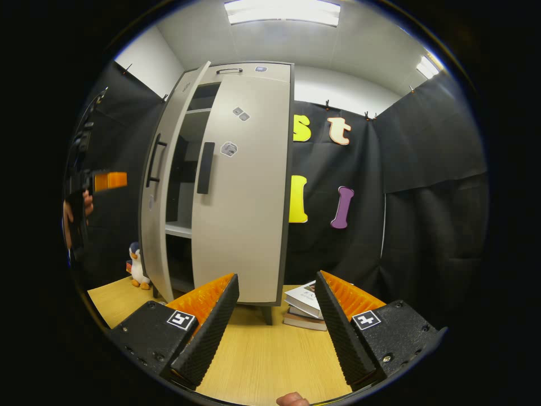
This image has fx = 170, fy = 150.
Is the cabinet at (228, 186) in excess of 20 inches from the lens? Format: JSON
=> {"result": false}
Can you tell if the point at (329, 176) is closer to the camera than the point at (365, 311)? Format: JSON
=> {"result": false}
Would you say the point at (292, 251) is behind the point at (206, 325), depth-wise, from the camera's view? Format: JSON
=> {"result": true}
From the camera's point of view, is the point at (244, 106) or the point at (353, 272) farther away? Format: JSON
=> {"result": "point at (353, 272)"}
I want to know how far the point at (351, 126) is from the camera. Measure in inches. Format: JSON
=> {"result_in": 37.2}
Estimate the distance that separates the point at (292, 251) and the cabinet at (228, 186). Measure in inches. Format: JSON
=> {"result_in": 26.8}
